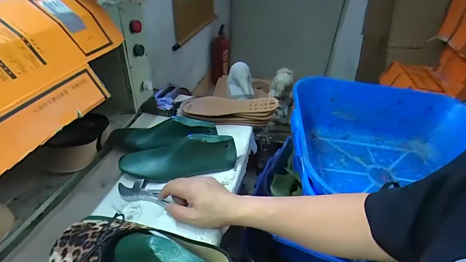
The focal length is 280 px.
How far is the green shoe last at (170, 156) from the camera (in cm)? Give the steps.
Endpoints: (120, 169), (235, 147)
True size: about 24.6 cm
Size in pixels = sqrt((235 - 120)^2 + (169 - 147)^2) = 117 px
Depth = focal length * true size / size in pixels = 280 * 24.6 / 117 = 58.9 cm
